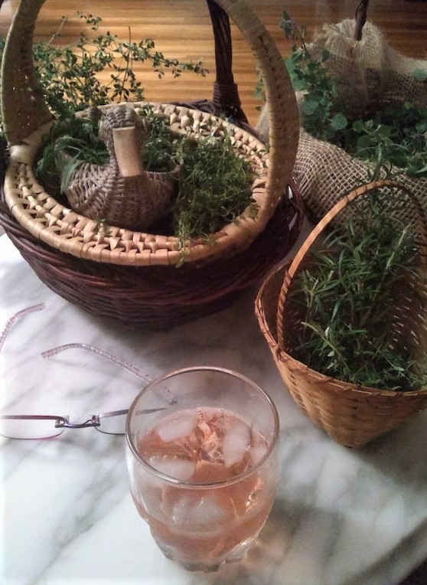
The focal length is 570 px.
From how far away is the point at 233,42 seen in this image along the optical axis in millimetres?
2369

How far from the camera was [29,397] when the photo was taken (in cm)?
57

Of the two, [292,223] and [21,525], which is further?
[292,223]

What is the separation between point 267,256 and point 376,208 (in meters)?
0.12

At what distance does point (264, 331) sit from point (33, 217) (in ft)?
0.95

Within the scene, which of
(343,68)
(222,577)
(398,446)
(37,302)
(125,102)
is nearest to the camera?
(222,577)

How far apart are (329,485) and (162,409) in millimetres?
160

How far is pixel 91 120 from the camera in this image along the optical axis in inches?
29.0

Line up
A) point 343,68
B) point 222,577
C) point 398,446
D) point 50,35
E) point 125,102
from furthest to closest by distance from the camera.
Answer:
point 50,35 > point 343,68 > point 125,102 > point 398,446 > point 222,577

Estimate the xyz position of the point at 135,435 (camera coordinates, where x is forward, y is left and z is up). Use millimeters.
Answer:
(450, 61, -112)

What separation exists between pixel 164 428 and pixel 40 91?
0.50m

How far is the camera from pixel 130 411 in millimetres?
440

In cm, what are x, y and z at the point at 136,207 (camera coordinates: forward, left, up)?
(61, 8, 9)

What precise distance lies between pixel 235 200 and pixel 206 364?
18cm

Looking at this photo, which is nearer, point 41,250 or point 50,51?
point 41,250

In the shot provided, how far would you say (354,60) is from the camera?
956mm

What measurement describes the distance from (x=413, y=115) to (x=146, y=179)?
54 centimetres

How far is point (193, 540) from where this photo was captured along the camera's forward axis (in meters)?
0.41

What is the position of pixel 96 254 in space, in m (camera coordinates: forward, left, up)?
(0.56, 0.11, 0.04)

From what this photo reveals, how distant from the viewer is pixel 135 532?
0.46m

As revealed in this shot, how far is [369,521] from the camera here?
48 centimetres

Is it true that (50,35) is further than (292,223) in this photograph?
Yes

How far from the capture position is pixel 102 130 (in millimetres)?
586
